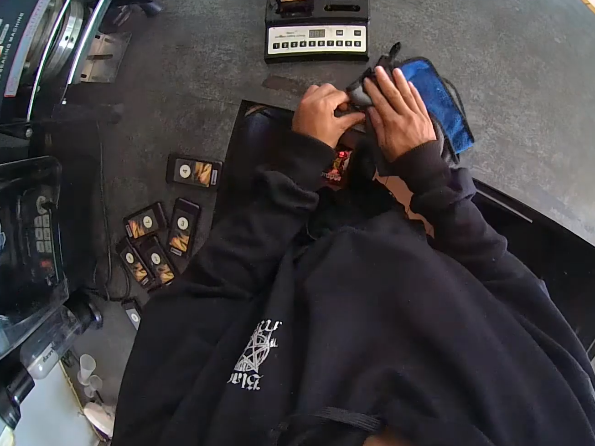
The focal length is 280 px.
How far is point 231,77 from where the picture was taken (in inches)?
14.98

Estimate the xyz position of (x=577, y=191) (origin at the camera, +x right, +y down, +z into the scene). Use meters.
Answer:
(0.543, -0.079, 0.343)

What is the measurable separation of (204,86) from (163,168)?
0.145 m

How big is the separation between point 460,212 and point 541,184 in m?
0.241

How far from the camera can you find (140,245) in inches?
17.93

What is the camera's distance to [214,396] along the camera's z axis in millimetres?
169

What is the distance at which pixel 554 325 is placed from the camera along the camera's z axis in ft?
0.581

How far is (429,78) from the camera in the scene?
33.8 centimetres

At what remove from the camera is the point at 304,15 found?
0.318 metres

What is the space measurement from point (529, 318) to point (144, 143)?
584 mm

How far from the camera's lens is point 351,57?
0.349 meters

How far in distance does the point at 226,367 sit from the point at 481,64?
0.520 meters

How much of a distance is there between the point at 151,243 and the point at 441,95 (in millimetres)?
527

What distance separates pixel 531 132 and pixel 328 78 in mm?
356

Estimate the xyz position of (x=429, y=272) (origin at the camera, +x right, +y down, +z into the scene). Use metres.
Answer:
(0.116, 0.044, 0.227)

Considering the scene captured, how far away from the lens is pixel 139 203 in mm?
441

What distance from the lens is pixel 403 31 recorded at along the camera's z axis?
330mm

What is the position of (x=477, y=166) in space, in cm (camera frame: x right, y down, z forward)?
(28.0, -9.5, 37.2)
